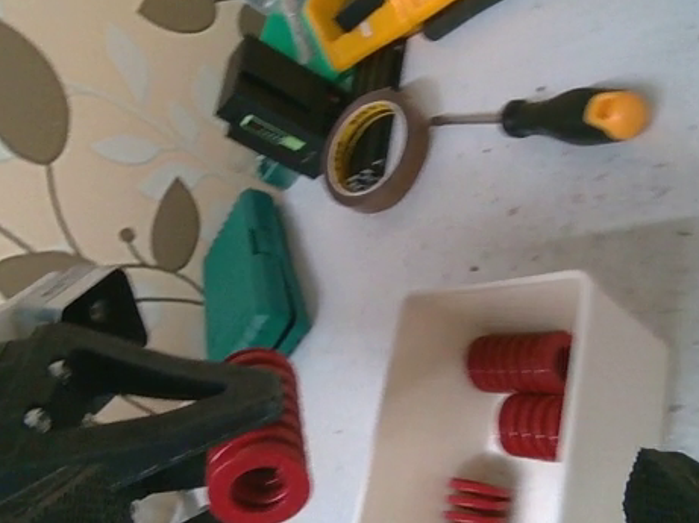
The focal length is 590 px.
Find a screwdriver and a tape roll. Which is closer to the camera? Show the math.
Screwdriver: pixel (589, 115), depth ≈ 29.5 cm
Tape roll: pixel (369, 191), depth ≈ 46.1 cm
Comparison: 29.5 < 46.1
Closer: screwdriver
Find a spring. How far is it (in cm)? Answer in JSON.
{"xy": [476, 514], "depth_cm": 27.7}
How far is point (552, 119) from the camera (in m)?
0.322
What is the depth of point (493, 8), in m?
0.444
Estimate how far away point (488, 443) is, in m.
0.309
